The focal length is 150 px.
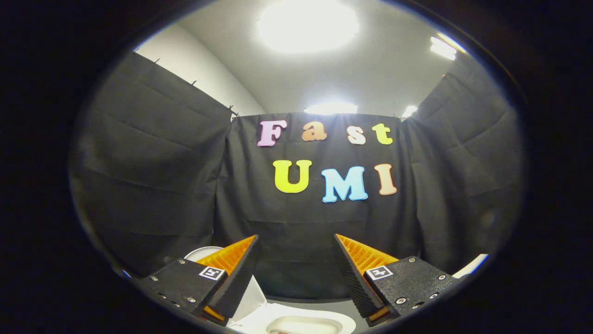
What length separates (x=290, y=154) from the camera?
1.385 m

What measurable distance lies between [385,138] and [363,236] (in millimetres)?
1098

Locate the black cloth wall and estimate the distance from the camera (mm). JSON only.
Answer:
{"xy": [305, 223], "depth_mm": 1089}

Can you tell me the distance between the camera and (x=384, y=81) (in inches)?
84.67

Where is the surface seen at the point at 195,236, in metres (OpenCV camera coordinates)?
(-0.786, 0.542, 0.835)

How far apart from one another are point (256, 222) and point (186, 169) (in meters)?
0.744

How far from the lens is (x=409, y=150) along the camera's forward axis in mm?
1154

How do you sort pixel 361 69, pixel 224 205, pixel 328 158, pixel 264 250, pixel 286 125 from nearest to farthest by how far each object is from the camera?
1. pixel 264 250
2. pixel 224 205
3. pixel 328 158
4. pixel 286 125
5. pixel 361 69

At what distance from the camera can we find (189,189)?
0.931 m

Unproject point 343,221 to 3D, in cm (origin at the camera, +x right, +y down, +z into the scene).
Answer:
(32.2, 41.6, 106.2)

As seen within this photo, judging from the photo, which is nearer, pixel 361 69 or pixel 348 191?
pixel 348 191

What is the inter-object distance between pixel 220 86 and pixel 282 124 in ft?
5.849

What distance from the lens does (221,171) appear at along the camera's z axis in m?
1.264

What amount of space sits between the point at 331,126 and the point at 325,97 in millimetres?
2075

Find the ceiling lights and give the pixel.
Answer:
(308, 22)

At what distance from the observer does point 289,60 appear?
202.5 cm

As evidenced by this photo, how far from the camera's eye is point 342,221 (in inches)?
41.82

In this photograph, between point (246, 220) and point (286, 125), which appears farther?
point (286, 125)

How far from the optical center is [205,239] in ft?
2.962

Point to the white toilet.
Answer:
[296,322]
